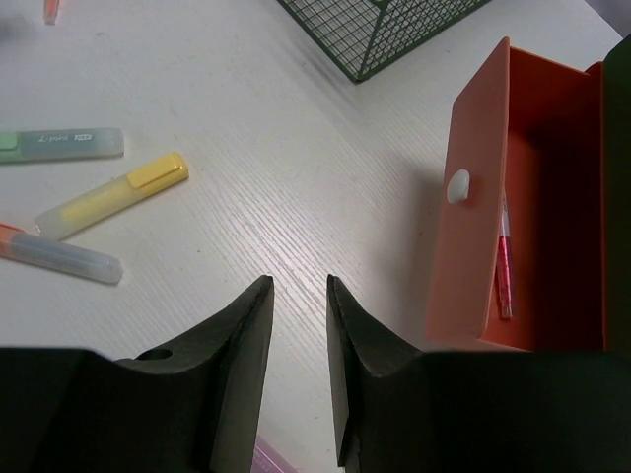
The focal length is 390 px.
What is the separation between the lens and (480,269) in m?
0.195

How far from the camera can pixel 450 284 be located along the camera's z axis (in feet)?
0.729

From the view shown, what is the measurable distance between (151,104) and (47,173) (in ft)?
0.331

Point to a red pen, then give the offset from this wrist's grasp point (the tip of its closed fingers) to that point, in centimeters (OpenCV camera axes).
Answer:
(504, 266), offset (13.2, 0.0, 10.6)

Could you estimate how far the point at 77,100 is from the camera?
0.327 m

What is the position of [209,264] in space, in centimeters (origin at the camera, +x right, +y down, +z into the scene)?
(-8.4, 1.8, 30.6)

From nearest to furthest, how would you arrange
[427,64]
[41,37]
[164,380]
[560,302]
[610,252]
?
[164,380] < [610,252] < [560,302] < [41,37] < [427,64]

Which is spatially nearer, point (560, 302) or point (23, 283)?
point (560, 302)

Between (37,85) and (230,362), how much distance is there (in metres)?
0.368

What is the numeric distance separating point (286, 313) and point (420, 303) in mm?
113

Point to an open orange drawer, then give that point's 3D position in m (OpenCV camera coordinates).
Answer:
(523,207), at (0.149, -0.025, 0.275)

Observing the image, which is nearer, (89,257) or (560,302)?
(560,302)

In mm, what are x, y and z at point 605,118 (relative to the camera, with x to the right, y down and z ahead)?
(165, -70, 217)

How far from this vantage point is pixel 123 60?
0.344 metres

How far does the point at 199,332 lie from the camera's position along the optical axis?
90 millimetres

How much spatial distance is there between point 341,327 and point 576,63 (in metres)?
0.506

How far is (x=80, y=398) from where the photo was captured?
1.33 inches

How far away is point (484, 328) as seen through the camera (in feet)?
0.589

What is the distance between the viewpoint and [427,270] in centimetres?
33.5
